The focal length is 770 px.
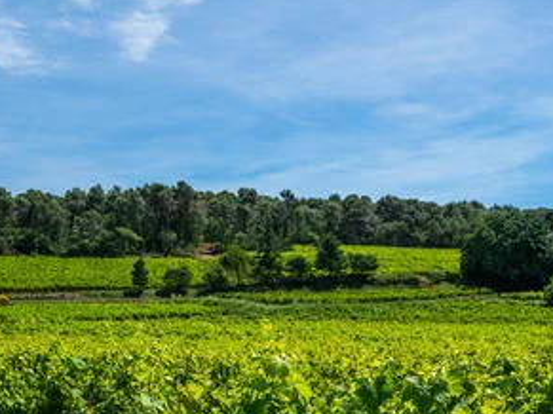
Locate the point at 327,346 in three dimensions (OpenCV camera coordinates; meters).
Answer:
(0.98, 2.68, 14.60)

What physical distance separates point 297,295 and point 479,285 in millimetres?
19679

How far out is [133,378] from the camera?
8.19m

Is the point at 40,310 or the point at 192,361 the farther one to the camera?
the point at 40,310

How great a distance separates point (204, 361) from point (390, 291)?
61.0 m

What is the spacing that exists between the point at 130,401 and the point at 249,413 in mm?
4000

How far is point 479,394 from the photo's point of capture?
444 centimetres

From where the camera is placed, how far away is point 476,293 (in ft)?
227

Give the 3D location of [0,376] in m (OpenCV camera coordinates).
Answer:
(-3.41, 2.11, 9.61)

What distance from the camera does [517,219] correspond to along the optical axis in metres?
75.4

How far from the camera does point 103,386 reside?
838 cm

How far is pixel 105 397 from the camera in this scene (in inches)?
330

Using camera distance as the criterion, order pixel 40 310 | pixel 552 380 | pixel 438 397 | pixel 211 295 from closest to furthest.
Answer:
1. pixel 438 397
2. pixel 552 380
3. pixel 40 310
4. pixel 211 295

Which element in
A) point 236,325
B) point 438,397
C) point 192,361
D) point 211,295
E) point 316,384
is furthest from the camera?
point 211,295

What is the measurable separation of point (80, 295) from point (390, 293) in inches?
1136

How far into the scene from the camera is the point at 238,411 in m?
4.49

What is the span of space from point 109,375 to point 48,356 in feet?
6.16

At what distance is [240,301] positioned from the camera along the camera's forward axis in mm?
64187

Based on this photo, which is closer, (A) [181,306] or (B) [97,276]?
(A) [181,306]

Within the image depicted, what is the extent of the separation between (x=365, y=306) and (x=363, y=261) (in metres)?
20.9

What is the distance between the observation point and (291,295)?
2673 inches

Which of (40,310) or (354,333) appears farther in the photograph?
(40,310)

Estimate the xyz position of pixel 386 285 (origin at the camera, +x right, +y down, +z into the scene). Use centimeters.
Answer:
(1100, 790, 7620)
